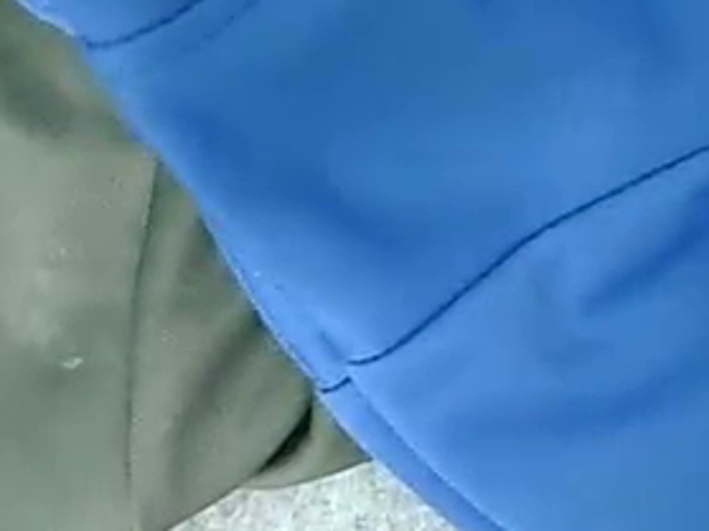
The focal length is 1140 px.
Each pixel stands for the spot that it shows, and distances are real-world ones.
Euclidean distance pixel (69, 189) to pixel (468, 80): 60 millimeters.
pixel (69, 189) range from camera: 170 millimeters.
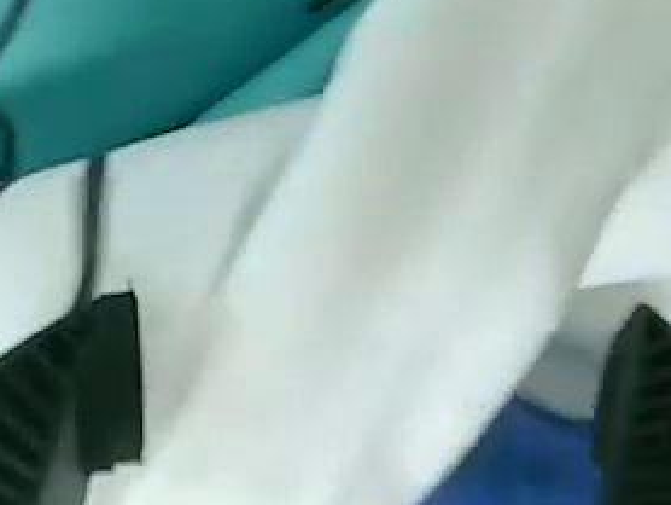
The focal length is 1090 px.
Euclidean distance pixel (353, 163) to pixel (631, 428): 43 millimeters.
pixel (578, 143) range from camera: 140 millimeters.
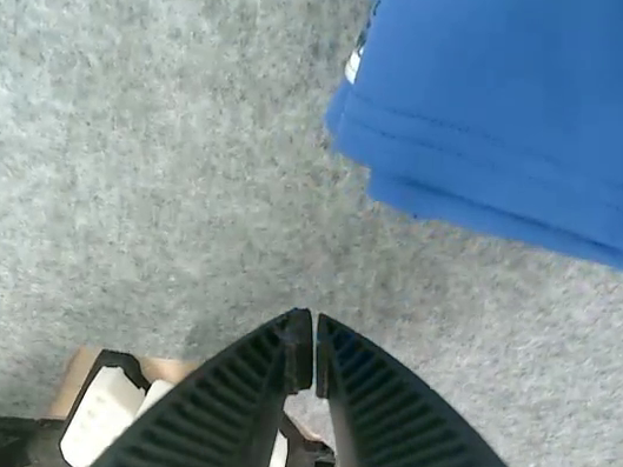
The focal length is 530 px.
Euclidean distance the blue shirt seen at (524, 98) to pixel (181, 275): 151 millimeters.
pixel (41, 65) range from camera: 193 millimeters.
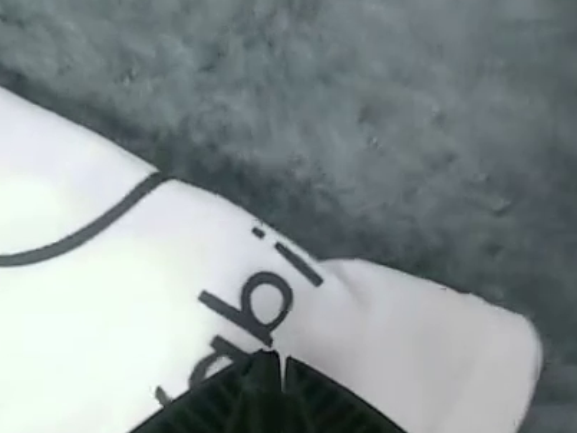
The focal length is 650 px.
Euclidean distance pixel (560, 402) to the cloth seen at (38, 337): 123 millimeters.
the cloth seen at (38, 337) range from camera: 133 millimeters.
